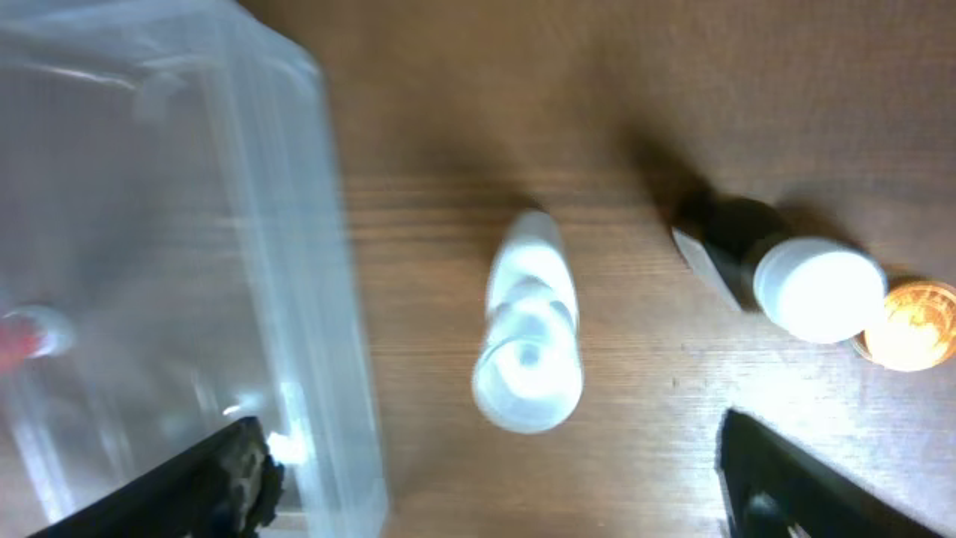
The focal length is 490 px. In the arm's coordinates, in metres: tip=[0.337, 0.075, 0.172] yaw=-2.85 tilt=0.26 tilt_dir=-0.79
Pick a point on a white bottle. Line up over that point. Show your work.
White bottle: at (529, 375)
Where the gripper would land: (492, 363)
Offset right in the image ≈ 0.011 m
Offset up in the image ≈ -0.003 m
Image right, in the arm's axes = (cos(yaw), sin(yaw)) = (cos(-2.85), sin(-2.85)) = (-0.958, -0.287)
Image up, in the arm's axes = (-sin(yaw), cos(yaw)) = (0.287, -0.958)
Move = offset right × image right + offset up × image up = 0.011 × (-0.958, -0.287) + (-0.003) × (0.287, -0.958) = (-0.011, 0.000) m
Goal = tip + move = (0.337, 0.075) + (-0.011, 0.000) = (0.326, 0.075) m
Distance to move = √((-0.011)² + 0.000²) = 0.011 m
Already lined up (within 0.02 m)? 0.011 < 0.02, so yes
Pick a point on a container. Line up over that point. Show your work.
Container: at (174, 239)
Where the gripper would land: (492, 363)
Offset right in the image ≈ -0.209 m
Offset up in the image ≈ 0.010 m
Image right, in the arm's axes = (cos(yaw), sin(yaw)) = (cos(-2.85), sin(-2.85)) = (-0.958, -0.287)
Image up, in the arm's axes = (-sin(yaw), cos(yaw)) = (0.287, -0.958)
Move = offset right × image right + offset up × image up = -0.209 × (-0.958, -0.287) + 0.010 × (0.287, -0.958) = (0.203, 0.050) m
Goal = tip + move = (0.337, 0.075) + (0.203, 0.050) = (0.540, 0.125) m
Distance to move = √(0.203² + 0.050²) = 0.209 m
Already lined up (within 0.02 m)? 0.209 ≥ 0.02, so no
